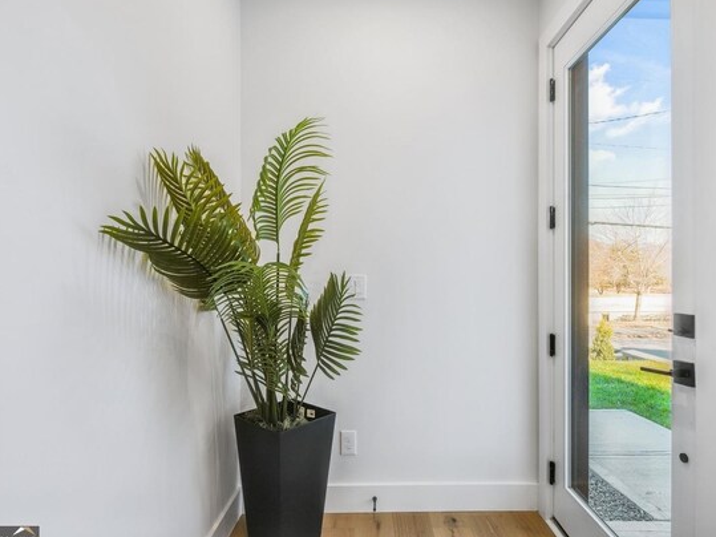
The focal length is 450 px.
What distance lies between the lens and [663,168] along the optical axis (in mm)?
1315

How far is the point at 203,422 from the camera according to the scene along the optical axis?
1753 millimetres

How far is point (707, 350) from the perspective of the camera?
1094 millimetres

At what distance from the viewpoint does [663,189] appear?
1.32 metres

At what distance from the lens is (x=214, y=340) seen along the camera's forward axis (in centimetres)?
191

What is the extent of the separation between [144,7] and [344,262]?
126 cm

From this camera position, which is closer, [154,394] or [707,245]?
[707,245]

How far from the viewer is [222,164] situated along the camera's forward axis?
6.51 feet

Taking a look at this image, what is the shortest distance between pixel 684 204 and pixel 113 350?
155 cm

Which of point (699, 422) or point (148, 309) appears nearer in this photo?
point (699, 422)

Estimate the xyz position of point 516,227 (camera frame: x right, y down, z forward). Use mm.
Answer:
(779, -198, 2189)

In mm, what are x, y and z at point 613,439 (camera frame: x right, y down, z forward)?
(926, 620, 1597)

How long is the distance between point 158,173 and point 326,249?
3.15ft

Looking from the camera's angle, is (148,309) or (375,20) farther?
(375,20)

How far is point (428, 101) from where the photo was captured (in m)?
2.19

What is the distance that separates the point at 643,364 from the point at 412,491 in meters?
1.27

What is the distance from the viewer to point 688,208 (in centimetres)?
118

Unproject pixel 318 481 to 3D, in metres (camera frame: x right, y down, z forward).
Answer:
(-0.15, 0.82, 1.75)

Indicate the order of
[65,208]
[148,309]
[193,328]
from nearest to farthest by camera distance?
[65,208]
[148,309]
[193,328]

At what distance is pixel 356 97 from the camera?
2.20 metres

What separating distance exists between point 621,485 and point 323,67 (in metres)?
2.15

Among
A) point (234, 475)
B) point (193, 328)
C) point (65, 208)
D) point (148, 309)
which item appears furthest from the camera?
point (234, 475)

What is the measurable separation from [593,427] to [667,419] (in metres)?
0.50
